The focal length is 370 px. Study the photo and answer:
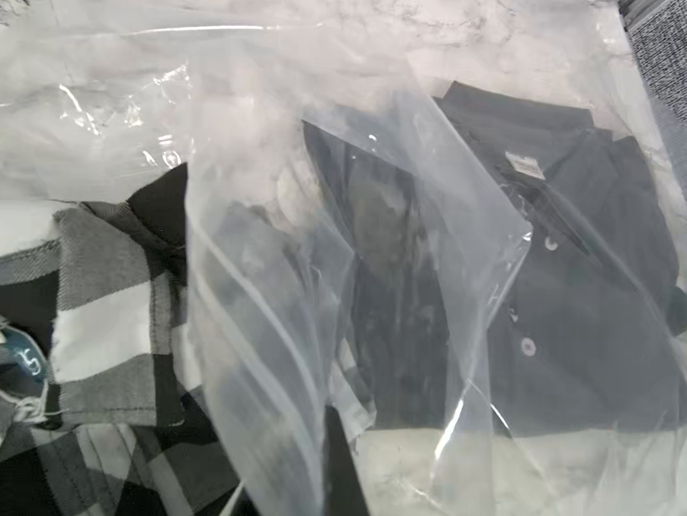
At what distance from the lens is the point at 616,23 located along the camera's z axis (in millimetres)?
498

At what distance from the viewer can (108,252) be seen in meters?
0.140

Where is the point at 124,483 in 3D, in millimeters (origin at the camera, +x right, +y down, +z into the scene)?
(-111, 105, 191)

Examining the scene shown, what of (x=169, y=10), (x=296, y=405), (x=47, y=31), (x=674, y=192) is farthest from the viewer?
(x=674, y=192)

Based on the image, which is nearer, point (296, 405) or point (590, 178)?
point (296, 405)

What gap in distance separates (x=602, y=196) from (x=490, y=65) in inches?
6.67

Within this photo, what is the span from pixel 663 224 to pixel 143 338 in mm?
482

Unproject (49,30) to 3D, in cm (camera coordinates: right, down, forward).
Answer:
(-23.8, -17.0, 26.8)

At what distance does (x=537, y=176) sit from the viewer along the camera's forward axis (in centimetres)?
35.9

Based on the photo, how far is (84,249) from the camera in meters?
0.135

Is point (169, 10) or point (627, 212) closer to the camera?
point (169, 10)

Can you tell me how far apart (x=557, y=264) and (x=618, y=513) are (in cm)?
17.7

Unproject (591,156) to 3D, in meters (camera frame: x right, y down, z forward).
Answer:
(0.254, -0.099, 0.394)

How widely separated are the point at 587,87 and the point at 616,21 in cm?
14.8

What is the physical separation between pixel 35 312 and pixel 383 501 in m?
0.229

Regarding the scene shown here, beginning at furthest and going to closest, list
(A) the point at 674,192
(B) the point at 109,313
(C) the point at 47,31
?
(A) the point at 674,192 > (C) the point at 47,31 > (B) the point at 109,313

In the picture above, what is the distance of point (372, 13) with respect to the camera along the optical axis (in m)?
0.371

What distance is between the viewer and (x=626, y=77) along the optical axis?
464 millimetres

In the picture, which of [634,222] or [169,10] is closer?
[169,10]

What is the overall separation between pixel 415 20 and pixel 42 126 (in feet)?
1.181

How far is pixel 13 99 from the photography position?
0.250 m

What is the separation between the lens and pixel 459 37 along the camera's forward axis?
0.400 metres

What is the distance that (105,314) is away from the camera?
0.135 m
